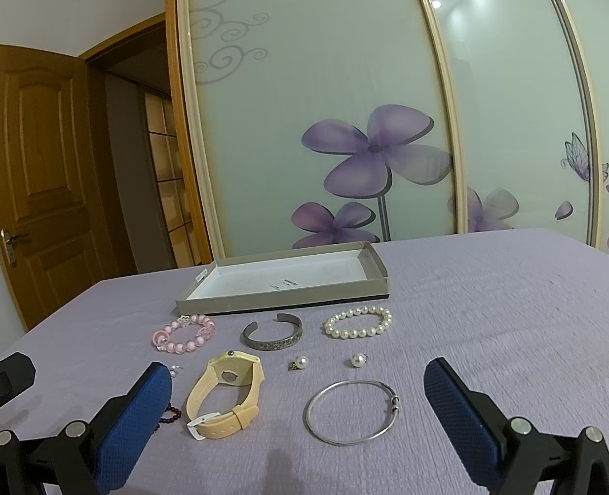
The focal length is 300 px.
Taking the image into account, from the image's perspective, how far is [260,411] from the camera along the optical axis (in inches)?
8.45

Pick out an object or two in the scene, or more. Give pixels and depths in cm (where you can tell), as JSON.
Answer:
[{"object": "desk", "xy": [521, 311], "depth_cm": 28.4}, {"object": "empty tray", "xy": [285, 301], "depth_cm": 38.5}, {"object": "thin bangle", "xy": [353, 419]}]

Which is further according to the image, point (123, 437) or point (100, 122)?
point (100, 122)

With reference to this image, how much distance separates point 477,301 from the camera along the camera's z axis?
32.9cm

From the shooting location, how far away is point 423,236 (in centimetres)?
95.6

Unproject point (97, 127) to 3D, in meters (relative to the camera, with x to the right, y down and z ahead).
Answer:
(-1.344, -0.833, 1.557)

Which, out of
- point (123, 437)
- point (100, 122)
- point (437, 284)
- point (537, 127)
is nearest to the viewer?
point (123, 437)

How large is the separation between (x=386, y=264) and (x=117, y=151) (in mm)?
2194

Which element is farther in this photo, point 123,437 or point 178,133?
point 178,133

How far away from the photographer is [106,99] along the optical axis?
64.62 inches

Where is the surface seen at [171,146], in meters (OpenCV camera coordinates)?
(-1.429, -1.122, 2.968)

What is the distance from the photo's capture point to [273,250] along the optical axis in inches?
38.92

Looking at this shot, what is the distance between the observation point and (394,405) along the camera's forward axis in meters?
0.199

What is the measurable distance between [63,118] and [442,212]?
76.22 inches

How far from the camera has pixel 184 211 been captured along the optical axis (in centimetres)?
319.7

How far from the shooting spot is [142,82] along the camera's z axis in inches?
90.61

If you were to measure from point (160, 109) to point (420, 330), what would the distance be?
3336mm

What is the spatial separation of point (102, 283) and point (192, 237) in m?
2.806
